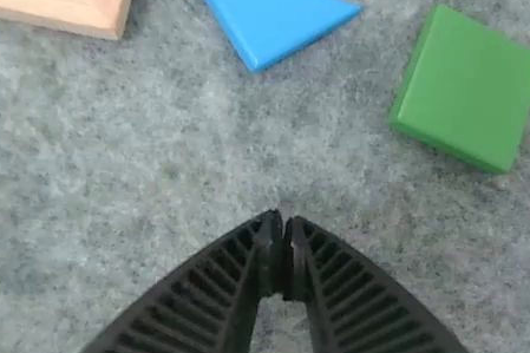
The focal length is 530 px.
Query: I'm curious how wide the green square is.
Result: Approx. 0.036 m.
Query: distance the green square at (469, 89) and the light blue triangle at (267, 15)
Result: Approx. 0.057 m.
